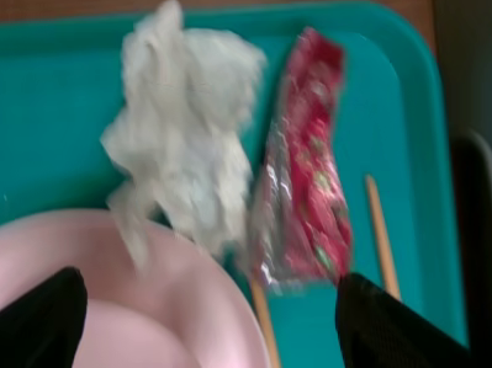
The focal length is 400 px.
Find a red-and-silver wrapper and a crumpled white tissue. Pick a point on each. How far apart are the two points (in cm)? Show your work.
Red-and-silver wrapper: at (305, 171), depth ≈ 20.8 cm
Crumpled white tissue: at (188, 122), depth ≈ 19.2 cm
Offset in the image plane ≈ 6.4 cm
Depth offset = 20.8 − 19.2 = 1.6 cm
Distance = √(offset in the image plane² + depth offset²) = √(6.4² + 1.6²) = 6.6 cm
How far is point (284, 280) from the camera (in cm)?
20.7
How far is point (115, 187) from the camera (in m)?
0.218
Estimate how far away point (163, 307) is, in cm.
20.7
